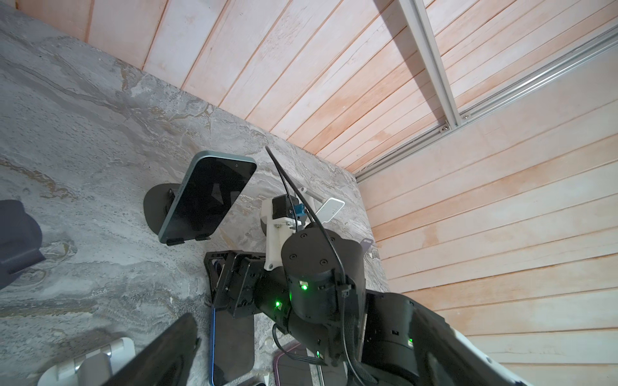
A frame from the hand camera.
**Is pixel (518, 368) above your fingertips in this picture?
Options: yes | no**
no

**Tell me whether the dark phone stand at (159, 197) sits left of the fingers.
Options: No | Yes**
Yes

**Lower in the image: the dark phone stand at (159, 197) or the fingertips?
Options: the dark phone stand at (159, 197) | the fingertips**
the fingertips

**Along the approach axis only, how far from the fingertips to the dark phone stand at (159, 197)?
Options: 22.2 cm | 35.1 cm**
22.2 cm

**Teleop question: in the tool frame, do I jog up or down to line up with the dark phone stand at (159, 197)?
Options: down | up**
down

